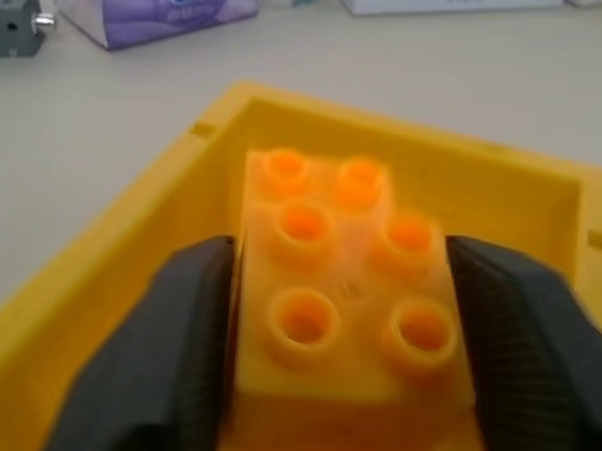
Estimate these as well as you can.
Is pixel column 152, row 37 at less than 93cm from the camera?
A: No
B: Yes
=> B
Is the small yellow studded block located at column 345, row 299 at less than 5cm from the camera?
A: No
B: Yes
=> A
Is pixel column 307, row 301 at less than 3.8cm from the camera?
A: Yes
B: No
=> B
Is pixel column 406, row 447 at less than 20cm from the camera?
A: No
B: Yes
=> B
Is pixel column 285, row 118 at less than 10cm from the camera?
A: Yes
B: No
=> B
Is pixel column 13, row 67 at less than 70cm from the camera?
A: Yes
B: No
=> A
